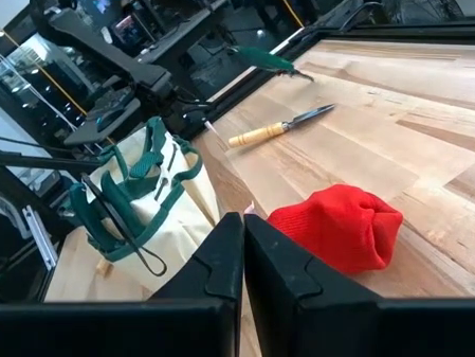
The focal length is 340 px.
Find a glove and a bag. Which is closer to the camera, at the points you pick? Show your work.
Glove: pixel (342, 224), depth ~ 24.3 cm
Bag: pixel (149, 194), depth ~ 32.8 cm
Comparison: 24.3 < 32.8
Closer: glove
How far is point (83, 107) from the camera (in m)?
3.631
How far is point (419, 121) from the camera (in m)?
0.366
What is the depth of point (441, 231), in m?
0.259
